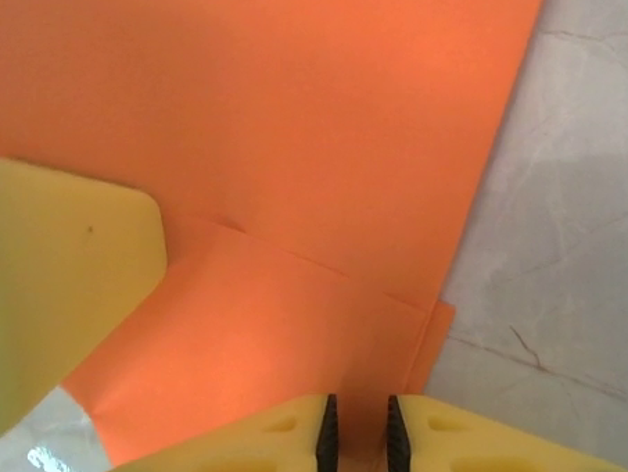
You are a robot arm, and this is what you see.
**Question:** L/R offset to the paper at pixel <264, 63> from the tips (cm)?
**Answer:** Left: 1.8 cm

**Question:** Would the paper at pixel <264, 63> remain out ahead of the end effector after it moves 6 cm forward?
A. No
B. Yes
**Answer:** A. No

